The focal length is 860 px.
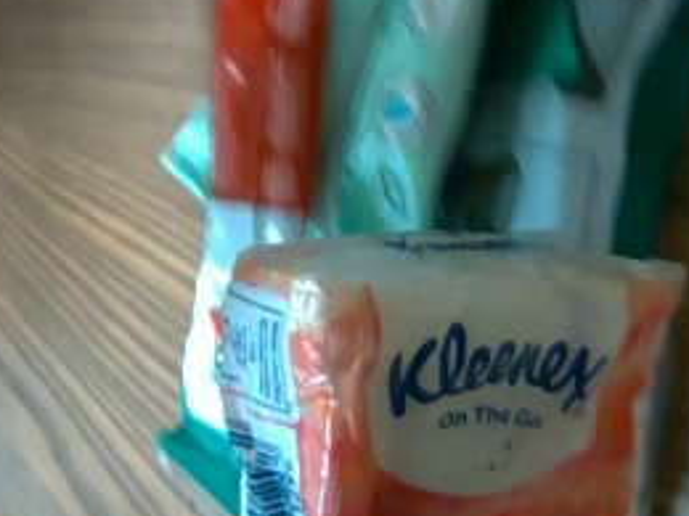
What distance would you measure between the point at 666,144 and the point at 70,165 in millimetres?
262

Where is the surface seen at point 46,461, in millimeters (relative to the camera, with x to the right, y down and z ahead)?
(-133, 91, 379)

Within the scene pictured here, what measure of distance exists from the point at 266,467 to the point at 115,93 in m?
0.25

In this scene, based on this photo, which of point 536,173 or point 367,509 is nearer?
point 367,509

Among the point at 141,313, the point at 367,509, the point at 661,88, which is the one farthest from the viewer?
the point at 141,313

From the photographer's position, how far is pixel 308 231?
6.50 inches

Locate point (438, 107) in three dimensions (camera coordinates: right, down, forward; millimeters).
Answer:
(16, -25, 143)

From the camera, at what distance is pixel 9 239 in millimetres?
405

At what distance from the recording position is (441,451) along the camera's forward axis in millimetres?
97

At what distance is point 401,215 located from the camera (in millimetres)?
153

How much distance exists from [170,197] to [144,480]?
104 millimetres

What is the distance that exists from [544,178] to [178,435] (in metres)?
0.15

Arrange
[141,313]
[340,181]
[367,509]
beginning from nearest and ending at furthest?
[367,509] < [340,181] < [141,313]

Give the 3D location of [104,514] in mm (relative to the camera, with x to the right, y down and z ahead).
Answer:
(-94, 101, 334)

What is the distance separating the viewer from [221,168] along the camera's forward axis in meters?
0.17

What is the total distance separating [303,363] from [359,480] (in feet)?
0.04

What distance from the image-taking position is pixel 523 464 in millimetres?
104

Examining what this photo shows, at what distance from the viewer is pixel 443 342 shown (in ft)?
0.31

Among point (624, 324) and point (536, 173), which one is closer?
point (624, 324)

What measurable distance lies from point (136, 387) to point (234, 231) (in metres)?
0.16

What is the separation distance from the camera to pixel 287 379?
9.0cm

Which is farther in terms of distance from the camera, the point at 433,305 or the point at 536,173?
the point at 536,173

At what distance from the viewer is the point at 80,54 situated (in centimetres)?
33.6
